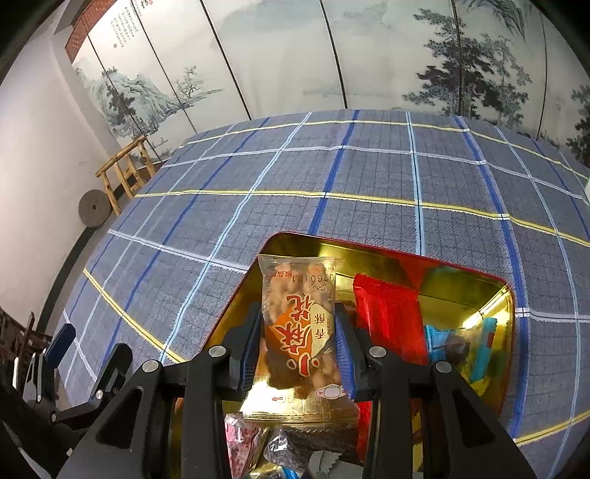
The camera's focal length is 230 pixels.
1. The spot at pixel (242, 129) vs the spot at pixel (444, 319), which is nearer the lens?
the spot at pixel (444, 319)
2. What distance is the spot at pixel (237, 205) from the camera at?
27.8 cm
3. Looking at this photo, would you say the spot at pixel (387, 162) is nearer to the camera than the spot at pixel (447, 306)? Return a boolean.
false
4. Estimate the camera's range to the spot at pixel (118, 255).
30.1 cm
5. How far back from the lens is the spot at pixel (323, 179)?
26.6 cm
